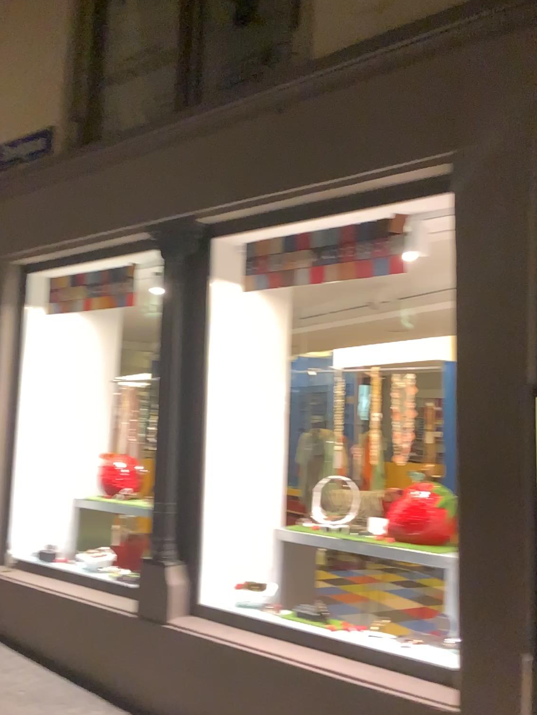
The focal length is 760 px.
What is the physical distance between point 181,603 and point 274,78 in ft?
9.60

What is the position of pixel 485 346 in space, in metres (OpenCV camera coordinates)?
(0.89, -0.05, 3.10)

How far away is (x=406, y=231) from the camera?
377 centimetres

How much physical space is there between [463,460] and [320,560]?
154 centimetres

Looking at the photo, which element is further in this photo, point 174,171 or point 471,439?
point 174,171

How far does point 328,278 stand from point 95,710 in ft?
8.69

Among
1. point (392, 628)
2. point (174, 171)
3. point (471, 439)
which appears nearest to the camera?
point (471, 439)

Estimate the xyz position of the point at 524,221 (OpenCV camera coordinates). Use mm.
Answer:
(1030, -548, 3014)

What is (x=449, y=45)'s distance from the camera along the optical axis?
3.29 m

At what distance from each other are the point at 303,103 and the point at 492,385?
1773 mm

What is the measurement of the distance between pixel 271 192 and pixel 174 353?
116cm

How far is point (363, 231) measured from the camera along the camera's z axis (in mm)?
3889

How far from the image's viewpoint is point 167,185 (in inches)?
178

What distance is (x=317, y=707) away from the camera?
3.50 meters

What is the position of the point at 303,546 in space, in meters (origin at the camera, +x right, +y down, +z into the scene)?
(0.20, 1.09, 4.48)

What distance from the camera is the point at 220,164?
422 cm

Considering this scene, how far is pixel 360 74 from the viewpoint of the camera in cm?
360

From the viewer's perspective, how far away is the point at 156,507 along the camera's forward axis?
450 cm

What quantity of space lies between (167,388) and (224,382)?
367 mm

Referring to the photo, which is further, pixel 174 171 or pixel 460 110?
pixel 174 171

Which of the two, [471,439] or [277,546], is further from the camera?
[277,546]

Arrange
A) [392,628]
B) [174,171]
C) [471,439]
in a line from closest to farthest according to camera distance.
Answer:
1. [471,439]
2. [392,628]
3. [174,171]

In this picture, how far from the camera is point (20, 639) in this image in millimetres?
5116
